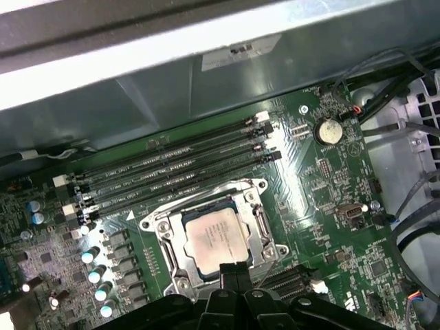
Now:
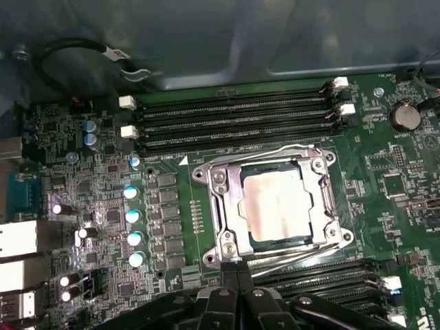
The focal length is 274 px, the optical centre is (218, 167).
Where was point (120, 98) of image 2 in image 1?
[54, 179]
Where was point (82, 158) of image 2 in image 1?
[37, 232]
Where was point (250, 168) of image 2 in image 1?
[190, 211]
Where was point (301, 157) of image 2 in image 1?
[235, 191]
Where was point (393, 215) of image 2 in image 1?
[322, 223]
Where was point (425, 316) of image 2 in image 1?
[350, 298]
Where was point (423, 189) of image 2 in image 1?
[347, 194]
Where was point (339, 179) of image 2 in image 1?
[273, 202]
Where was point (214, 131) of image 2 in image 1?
[152, 183]
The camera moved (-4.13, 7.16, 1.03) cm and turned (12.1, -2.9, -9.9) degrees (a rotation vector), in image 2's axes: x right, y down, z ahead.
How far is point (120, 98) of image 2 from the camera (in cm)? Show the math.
In image 1: (54, 179)
Lens distortion: small
Without the rotation = (54, 179) rotated by (-12.1, 2.9, 9.9) degrees = (65, 209)
Parallax in y = 209 - 98 = 111 px
Pixels from centre = 209 - 167 = 42 px
Depth = (focal length · move down - pixels from centre · move ahead) / parallax = (274 · 7.16 - 42 · 1.03) / 111 = (1961.84 - 43.26) / 111 = 1918.58 / 111 = 17.3 cm
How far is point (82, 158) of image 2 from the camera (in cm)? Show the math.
In image 1: (37, 232)
Lens distortion: small
Without the rotation = (37, 232) rotated by (-12.1, 2.9, 9.9) degrees = (32, 261)
Parallax in y = 261 - 158 = 103 px
Pixels from centre = 261 - 167 = 94 px
Depth = (focal length · move down - pixels from centre · move ahead) / parallax = (274 · 7.16 - 94 · 1.03) / 103 = (1961.84 - 96.82) / 103 = 1865.02 / 103 = 18.1 cm
